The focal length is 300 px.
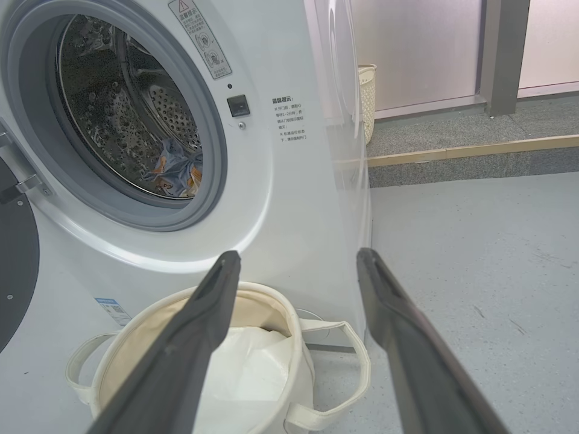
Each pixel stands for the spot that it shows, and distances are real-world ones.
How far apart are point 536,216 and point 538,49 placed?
2.292 ft

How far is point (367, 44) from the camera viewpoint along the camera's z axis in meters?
1.117

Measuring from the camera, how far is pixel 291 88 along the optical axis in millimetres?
303

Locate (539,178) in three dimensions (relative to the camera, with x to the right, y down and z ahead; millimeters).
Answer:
(780, -120, 892)

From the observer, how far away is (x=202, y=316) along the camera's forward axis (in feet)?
0.261

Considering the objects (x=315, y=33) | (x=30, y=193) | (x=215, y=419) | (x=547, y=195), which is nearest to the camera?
(x=315, y=33)

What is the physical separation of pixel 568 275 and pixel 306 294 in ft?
1.910

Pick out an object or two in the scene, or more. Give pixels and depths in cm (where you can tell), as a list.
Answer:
- pale woven bin [367, 97]
- basket [155, 320]: 51.9 cm

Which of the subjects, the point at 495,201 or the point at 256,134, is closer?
the point at 256,134

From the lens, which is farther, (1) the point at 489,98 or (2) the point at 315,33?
(1) the point at 489,98

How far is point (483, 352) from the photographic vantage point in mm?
526

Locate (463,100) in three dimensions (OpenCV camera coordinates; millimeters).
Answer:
(683, -459, 1140)

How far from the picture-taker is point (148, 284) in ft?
1.971

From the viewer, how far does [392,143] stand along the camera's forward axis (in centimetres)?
107.3

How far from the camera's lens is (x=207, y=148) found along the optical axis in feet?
1.265

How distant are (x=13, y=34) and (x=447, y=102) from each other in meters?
1.278

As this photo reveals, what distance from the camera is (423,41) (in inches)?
42.21

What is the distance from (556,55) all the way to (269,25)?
50.91 inches
